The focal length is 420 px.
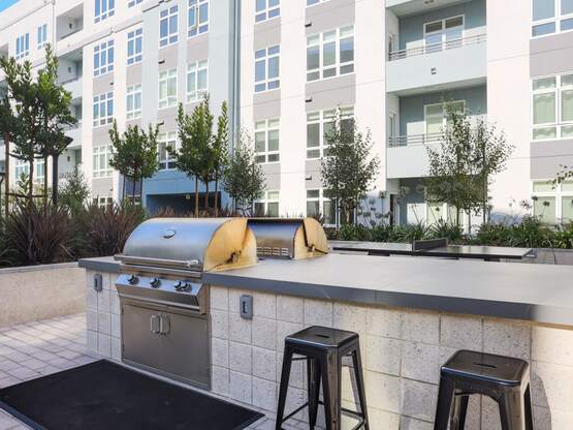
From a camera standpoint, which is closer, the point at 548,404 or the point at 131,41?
the point at 548,404

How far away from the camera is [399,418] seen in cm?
277

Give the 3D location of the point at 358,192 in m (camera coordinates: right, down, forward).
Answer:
(2.33, -0.71, 13.48)

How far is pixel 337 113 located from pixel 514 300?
1574 centimetres

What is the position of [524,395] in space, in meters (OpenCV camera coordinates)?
(1.22, 0.92, 2.13)

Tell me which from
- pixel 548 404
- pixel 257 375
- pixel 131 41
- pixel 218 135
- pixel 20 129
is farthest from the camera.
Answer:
pixel 131 41

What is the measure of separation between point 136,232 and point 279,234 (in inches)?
61.3

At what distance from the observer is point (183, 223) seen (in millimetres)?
4067

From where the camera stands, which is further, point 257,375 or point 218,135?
point 218,135

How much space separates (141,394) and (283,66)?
18.2 meters

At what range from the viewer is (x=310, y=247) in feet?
16.5

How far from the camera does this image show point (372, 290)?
108 inches

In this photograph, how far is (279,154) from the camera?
65.3 ft

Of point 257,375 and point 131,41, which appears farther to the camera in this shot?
point 131,41

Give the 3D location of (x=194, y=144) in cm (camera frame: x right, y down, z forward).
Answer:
(-348, -268, 1605)

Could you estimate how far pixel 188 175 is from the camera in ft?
55.3

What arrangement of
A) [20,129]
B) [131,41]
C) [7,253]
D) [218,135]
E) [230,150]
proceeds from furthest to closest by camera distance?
[131,41]
[230,150]
[218,135]
[20,129]
[7,253]

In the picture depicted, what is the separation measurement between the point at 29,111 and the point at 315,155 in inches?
443

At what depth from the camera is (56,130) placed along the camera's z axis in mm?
10765

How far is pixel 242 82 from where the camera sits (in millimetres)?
21418

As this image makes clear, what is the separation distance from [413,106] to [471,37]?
3.29 meters

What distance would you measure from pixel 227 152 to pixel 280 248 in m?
15.1

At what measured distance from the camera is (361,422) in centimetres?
273
